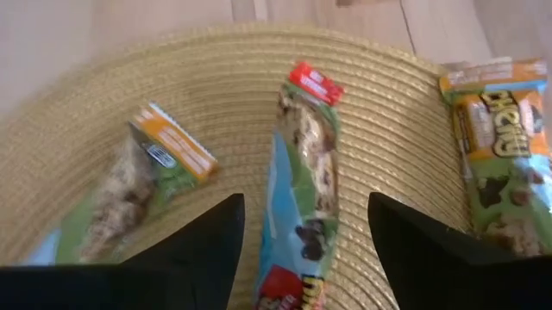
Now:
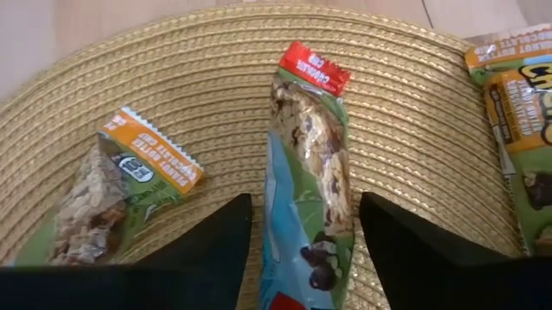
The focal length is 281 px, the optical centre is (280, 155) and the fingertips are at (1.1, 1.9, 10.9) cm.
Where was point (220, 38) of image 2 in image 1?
[235, 49]
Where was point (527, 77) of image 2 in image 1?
[484, 100]
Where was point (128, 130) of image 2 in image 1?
[154, 123]
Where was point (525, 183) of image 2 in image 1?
[478, 186]
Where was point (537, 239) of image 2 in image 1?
[484, 232]
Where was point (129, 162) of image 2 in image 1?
[156, 150]
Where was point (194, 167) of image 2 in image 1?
[209, 159]
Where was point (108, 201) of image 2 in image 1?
[138, 181]
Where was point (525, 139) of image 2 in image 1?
[480, 150]
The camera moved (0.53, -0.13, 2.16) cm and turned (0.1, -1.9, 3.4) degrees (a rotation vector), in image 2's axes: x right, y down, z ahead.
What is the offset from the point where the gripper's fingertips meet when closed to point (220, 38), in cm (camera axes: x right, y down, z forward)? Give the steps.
In image 1: (235, 49)
Lens distortion: small
With the camera's turn undone = (235, 49) rotated by (-0.1, 1.9, -3.4) degrees = (238, 53)
Disparity in x = 238 − 220 = 18 px
Pixels from centre = 238 − 280 = -42 px
Depth = (focal length × move right − pixels from centre × move ahead) / disparity = (281 × 0.53 − (-42) × 2.16) / 18 = (148.93 − (-90.72)) / 18 = 239.65 / 18 = 13.3 cm
Right of the camera = (x − centre x) × depth / focal length = (220 − 280) × 13.3 / 281 = -2.8 cm
Down from the camera = (y − centre y) × depth / focal length = (38 − 155) × 13.3 / 281 = -5.5 cm
From the fingertips = (right, down, depth) − fingertips = (-2.8, -5.5, 13.3) − (1.1, 1.9, 10.9) = (-3.9, -7.4, 2.4) cm
Is that point where the fingertips would close? no
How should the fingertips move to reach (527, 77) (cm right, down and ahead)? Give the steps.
In image 1: (484, 100)
Lens distortion: small
With the camera's turn undone = (484, 100) rotated by (-0.1, 1.9, -3.4) degrees = (495, 87)
Disparity in x = 495 − 527 = -32 px
Pixels from centre = 495 − 280 = 215 px
Depth = (focal length × move right − pixels from centre × move ahead) / disparity = (281 × 0.53 − 215 × 2.16) / (-32) = (148.93 − 464.4) / (-32) = -315.47 / (-32) = 9.9 cm
Right of the camera ≈ 8.9 cm
Down from the camera ≈ -2.8 cm
From the fingertips = (right, down, depth) − fingertips = (8.9, -2.8, 9.9) − (1.1, 1.9, 10.9) = (7.8, -4.7, -1.0) cm
Is that point where the fingertips would close? no
